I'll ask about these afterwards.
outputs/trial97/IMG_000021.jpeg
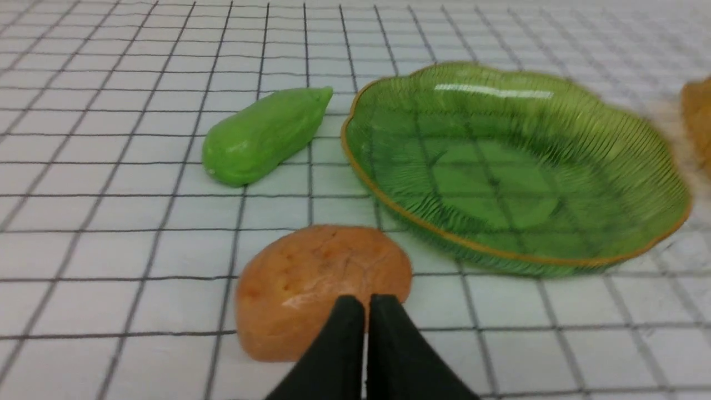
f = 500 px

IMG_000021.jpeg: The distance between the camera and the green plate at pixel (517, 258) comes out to 28.9 centimeters.
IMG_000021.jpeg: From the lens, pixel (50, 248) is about 30.4 centimeters away.
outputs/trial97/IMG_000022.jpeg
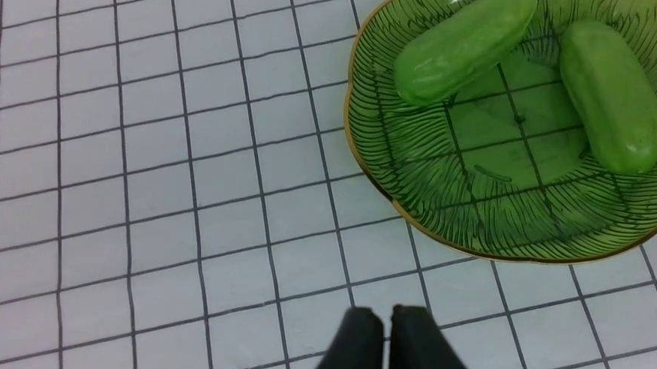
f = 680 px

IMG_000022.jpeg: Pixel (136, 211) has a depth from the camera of 48.9 centimeters.
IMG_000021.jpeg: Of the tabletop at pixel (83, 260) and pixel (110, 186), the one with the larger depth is pixel (110, 186).
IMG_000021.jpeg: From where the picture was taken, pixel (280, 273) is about 23.4 centimeters away.
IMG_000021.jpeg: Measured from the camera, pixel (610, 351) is 28.7 centimeters away.
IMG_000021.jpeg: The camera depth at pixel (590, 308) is 30.9 centimeters.
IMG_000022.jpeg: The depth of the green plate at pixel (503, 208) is 44.9 centimeters.
